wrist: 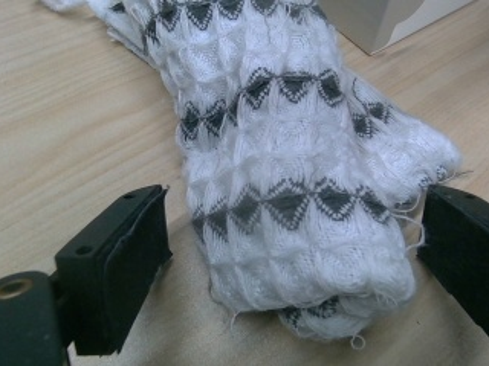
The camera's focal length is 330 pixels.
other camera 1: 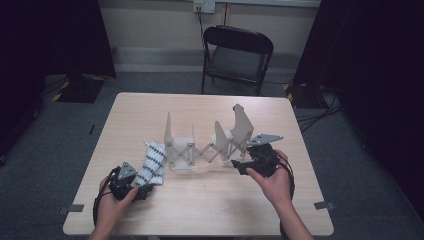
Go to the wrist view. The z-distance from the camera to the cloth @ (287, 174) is 78mm.
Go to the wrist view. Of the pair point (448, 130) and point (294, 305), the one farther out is point (448, 130).
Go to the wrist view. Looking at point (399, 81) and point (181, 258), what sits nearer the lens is point (181, 258).
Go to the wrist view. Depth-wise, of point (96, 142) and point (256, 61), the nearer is point (256, 61).
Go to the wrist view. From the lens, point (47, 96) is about 139mm away.
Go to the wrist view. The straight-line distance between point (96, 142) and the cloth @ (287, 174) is 83mm.
